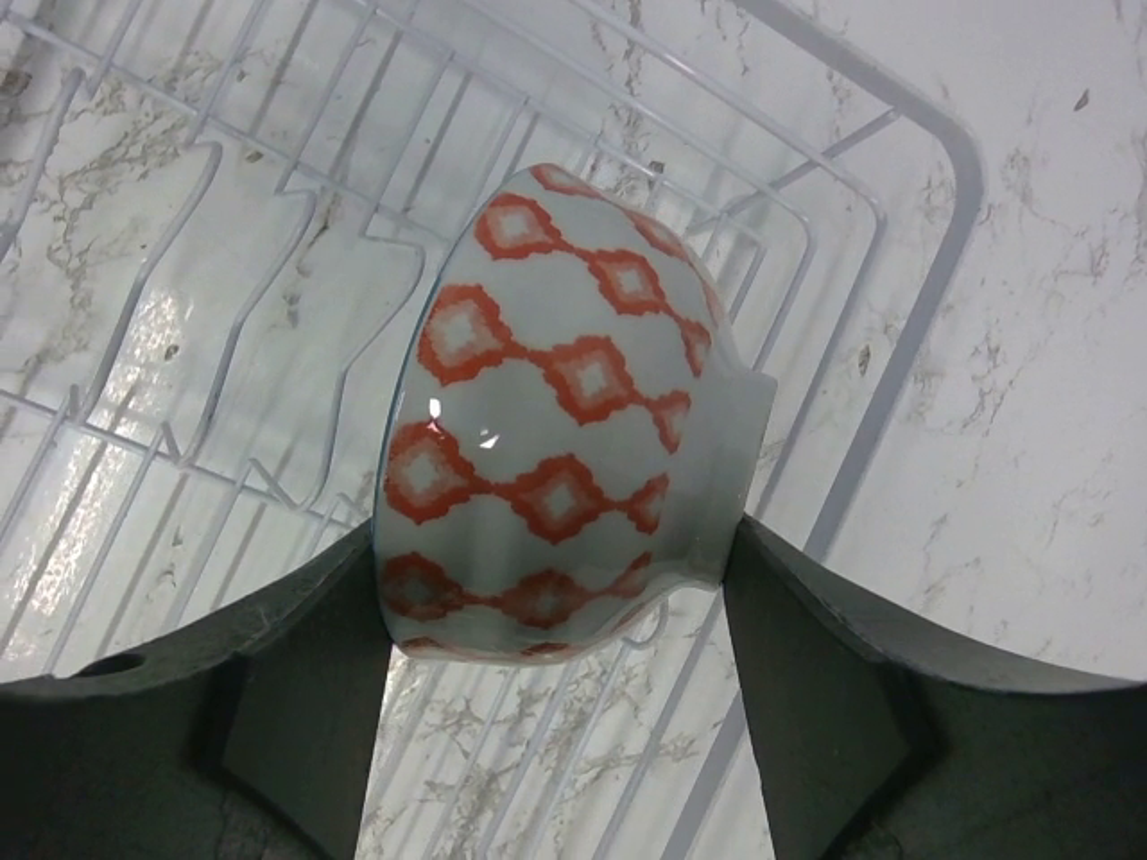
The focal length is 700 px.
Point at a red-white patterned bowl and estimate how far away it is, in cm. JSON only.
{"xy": [579, 412], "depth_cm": 11.6}
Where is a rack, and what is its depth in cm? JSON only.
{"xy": [293, 153], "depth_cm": 25.7}
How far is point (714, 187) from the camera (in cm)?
29.9
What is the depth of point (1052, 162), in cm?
34.0
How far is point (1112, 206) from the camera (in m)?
0.351
